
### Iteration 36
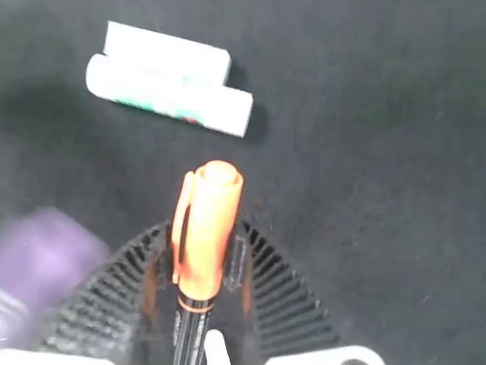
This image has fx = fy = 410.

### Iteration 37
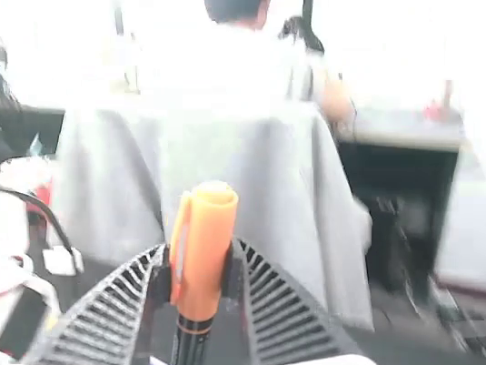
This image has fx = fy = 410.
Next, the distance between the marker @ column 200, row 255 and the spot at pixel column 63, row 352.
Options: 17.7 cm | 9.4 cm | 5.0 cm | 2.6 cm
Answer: 5.0 cm
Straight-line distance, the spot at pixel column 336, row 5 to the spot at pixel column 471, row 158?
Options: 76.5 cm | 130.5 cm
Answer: 76.5 cm
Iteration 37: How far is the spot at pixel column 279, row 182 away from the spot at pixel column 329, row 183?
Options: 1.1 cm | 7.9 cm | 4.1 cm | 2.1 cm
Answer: 7.9 cm
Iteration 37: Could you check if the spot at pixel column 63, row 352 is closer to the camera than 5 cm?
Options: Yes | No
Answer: No
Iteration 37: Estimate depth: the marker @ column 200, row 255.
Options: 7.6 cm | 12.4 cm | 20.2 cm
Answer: 12.4 cm
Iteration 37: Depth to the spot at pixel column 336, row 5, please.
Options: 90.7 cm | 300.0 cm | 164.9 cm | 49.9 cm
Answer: 164.9 cm
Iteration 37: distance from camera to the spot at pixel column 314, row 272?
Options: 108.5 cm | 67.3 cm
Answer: 67.3 cm
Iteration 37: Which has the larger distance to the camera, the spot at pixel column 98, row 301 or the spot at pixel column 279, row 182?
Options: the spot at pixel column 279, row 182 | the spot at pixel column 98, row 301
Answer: the spot at pixel column 279, row 182
